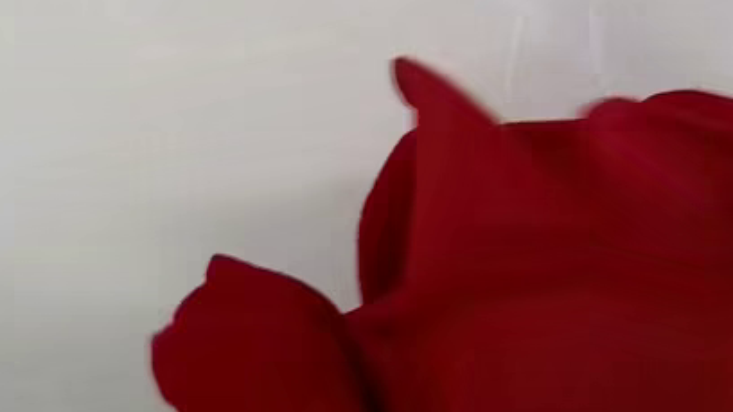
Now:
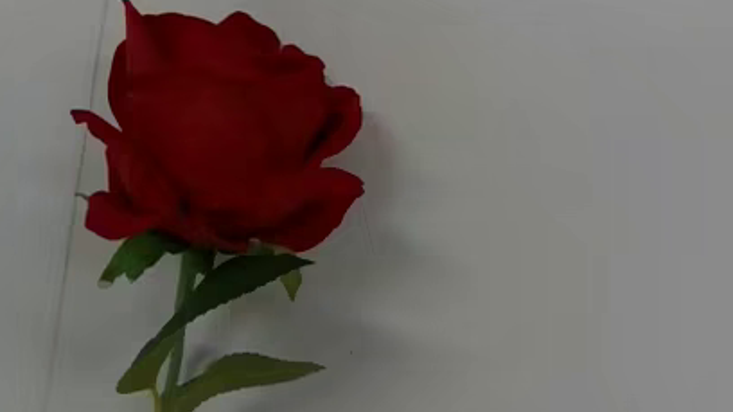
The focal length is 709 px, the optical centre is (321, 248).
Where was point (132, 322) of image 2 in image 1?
out of view
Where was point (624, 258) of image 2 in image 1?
out of view
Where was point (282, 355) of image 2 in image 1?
out of view
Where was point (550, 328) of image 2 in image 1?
out of view
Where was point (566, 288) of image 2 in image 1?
out of view
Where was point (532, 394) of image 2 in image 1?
out of view
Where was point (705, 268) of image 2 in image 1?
out of view
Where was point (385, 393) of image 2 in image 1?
out of view
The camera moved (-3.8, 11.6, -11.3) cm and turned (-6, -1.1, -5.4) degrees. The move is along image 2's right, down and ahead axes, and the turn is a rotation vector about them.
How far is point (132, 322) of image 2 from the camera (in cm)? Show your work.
Match in image 1: out of view, so can't triangulate
Depth by eye ≈ 26.9 cm
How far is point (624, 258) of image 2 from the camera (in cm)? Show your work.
Match in image 1: out of view, so can't triangulate
Depth by eye ≈ 22.5 cm
